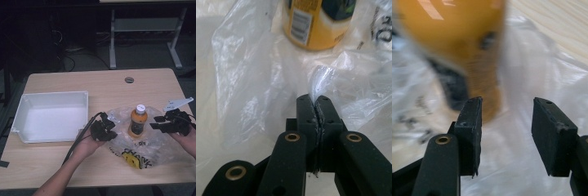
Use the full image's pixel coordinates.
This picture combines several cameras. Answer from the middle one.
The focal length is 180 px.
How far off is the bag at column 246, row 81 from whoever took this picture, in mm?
That's 142mm.
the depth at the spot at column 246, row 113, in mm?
Estimated at 130mm.
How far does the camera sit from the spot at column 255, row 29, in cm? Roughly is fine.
16cm or so.
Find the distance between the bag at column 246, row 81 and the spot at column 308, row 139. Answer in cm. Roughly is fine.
It's about 8cm.
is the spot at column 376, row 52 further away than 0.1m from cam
Yes.
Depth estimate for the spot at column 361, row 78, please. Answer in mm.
Its depth is about 134mm.
